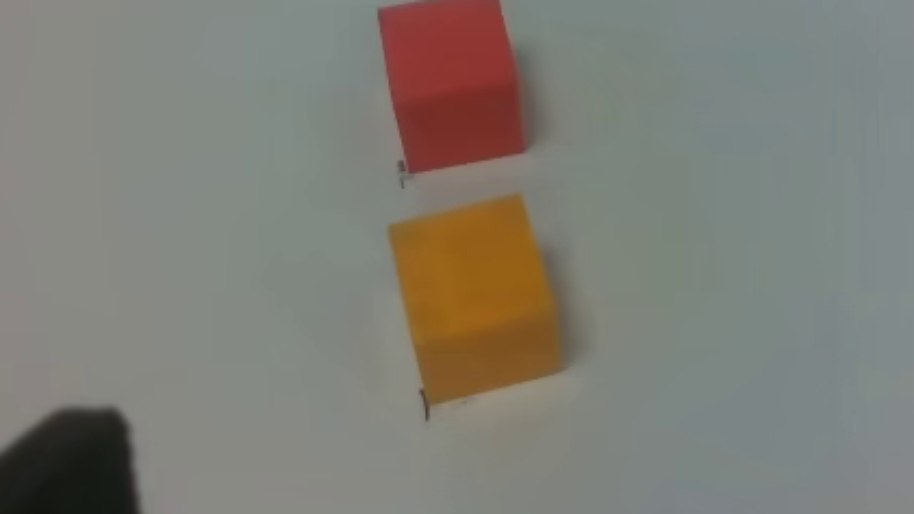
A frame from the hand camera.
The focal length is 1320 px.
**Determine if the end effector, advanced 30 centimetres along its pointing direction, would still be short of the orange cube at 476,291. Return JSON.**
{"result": false}

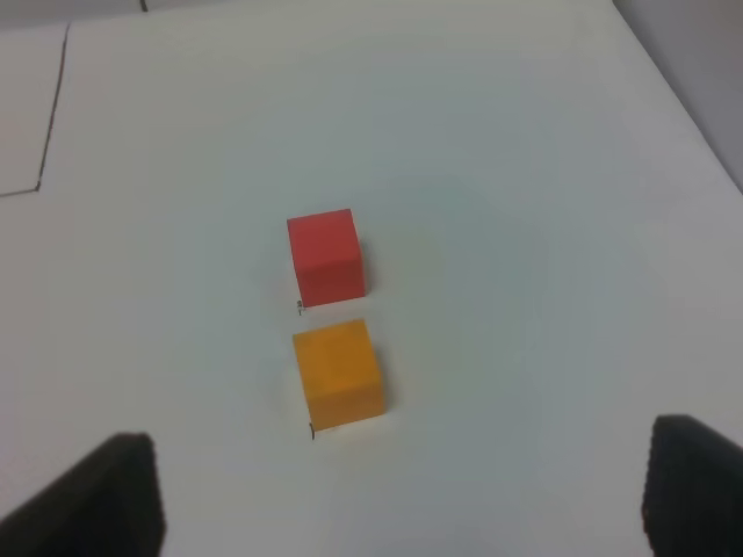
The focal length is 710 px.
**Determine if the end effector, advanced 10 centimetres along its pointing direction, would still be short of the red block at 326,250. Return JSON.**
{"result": true}

